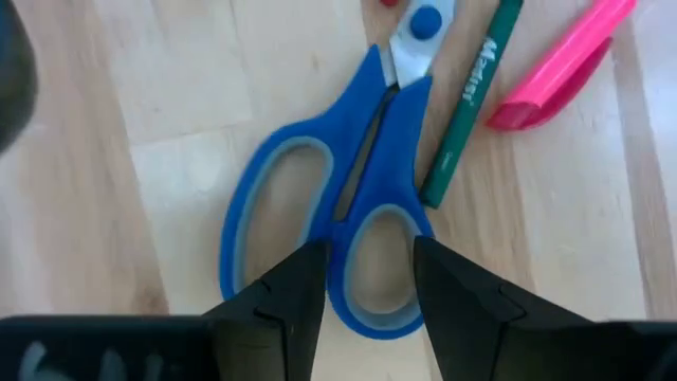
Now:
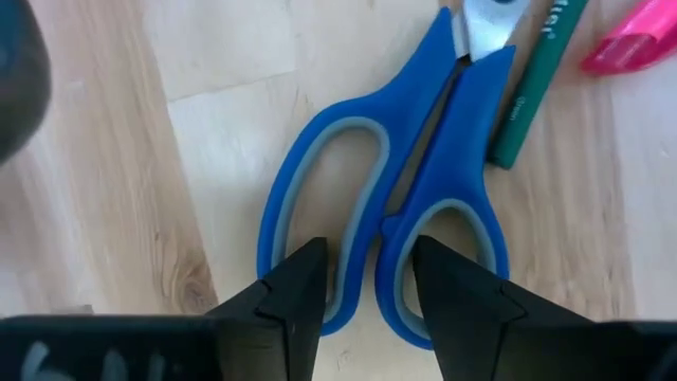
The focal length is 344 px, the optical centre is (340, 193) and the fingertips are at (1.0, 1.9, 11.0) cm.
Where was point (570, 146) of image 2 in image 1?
[483, 188]
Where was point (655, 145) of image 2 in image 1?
[547, 187]
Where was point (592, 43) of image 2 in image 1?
[495, 107]
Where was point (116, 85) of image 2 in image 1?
[81, 129]
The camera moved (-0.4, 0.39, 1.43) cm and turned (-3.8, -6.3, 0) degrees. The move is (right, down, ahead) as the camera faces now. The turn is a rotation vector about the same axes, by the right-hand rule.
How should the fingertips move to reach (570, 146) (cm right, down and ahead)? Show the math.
In image 1: (483, 188)
Lens distortion: small
With the camera's turn undone = (483, 188) rotated by (3.8, 6.3, 0) degrees = (530, 164)
Disparity in x = 530 - 570 = -40 px
Pixels from centre = 530 - 340 = 190 px
Depth = (focal length · move right - pixels from centre · move ahead) / disparity = (344 · (-0.4) - 190 · 1.43) / (-40) = (-137.6 - 271.7) / (-40) = -409.3 / (-40) = 10.2 cm
Right of the camera = (x - centre x) · depth / focal length = (570 - 340) · 10.2 / 344 = 6.8 cm
Down from the camera = (y - centre y) · depth / focal length = (146 - 193) · 10.2 / 344 = -1.4 cm
From the fingertips = (right, down, depth) - fingertips = (6.8, -1.4, 10.2) - (1.0, 1.9, 11.0) = (5.8, -3.3, -0.8) cm
Would closing now pinch that exact spot? no
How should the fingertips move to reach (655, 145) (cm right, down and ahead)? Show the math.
In image 1: (547, 187)
Lens distortion: small
With the camera's turn undone = (547, 187) rotated by (3.8, 6.3, 0) degrees = (603, 163)
Disparity in x = 603 - 655 = -52 px
Pixels from centre = 603 - 340 = 263 px
Depth = (focal length · move right - pixels from centre · move ahead) / disparity = (344 · (-0.4) - 263 · 1.43) / (-52) = (-137.6 - 376.09) / (-52) = -513.69 / (-52) = 9.9 cm
Right of the camera ≈ 9.2 cm
Down from the camera ≈ -1.4 cm
From the fingertips = (right, down, depth) - fingertips = (9.2, -1.4, 9.9) - (1.0, 1.9, 11.0) = (8.2, -3.3, -1.1) cm
Would closing now pinch that exact spot? no
